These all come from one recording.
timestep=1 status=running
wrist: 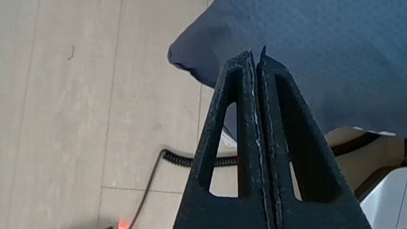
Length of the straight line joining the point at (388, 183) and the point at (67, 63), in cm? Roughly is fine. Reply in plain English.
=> The distance separating the point at (388, 183) and the point at (67, 63) is roughly 72 cm.
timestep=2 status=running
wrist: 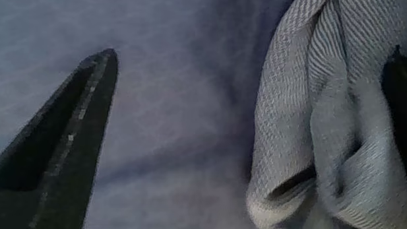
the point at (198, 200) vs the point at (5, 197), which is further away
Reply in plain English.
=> Of the point at (198, 200) and the point at (5, 197), the camera is farther from the point at (198, 200).
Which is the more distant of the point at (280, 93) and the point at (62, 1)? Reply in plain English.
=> Of the point at (280, 93) and the point at (62, 1), the more remote from the camera is the point at (62, 1).
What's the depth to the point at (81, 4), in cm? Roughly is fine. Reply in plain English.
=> The point at (81, 4) sits 13 cm from the camera.
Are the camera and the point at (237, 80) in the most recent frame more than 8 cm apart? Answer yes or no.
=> Yes
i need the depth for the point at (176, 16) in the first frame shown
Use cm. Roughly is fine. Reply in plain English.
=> The camera sees the point at (176, 16) in the first frame shown at a depth of 98 cm.
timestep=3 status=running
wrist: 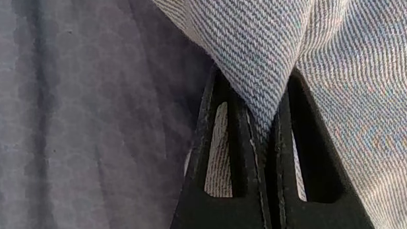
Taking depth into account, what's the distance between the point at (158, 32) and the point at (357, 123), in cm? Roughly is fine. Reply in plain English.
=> Between the point at (158, 32) and the point at (357, 123), the distance is 8 cm.
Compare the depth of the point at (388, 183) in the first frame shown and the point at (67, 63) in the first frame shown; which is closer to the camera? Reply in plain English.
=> In the comparison between the point at (388, 183) in the first frame shown and the point at (67, 63) in the first frame shown, the closer to the camera is the point at (388, 183) in the first frame shown.
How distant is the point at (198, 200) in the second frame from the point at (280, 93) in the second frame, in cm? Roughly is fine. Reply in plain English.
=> The direct distance between the point at (280, 93) in the second frame and the point at (198, 200) in the second frame works out to 7 cm.
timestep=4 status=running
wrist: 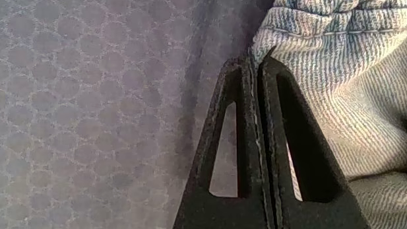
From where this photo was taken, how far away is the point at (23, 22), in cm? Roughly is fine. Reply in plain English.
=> The point at (23, 22) is at a depth of 11 cm.
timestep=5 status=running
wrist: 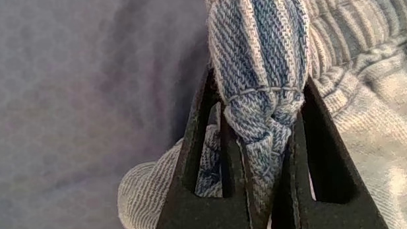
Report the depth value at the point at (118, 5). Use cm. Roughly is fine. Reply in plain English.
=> The point at (118, 5) has a depth from the camera of 20 cm.
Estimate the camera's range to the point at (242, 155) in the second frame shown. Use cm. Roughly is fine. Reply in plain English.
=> The distance from the camera to the point at (242, 155) in the second frame shown is 15 cm.
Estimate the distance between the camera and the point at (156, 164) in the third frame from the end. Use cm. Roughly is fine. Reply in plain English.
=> The estimated depth of the point at (156, 164) in the third frame from the end from the camera is 16 cm.
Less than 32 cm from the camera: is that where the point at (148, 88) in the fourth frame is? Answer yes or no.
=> Yes
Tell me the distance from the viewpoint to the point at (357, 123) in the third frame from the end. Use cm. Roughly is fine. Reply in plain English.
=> From the lens, the point at (357, 123) in the third frame from the end is about 15 cm away.
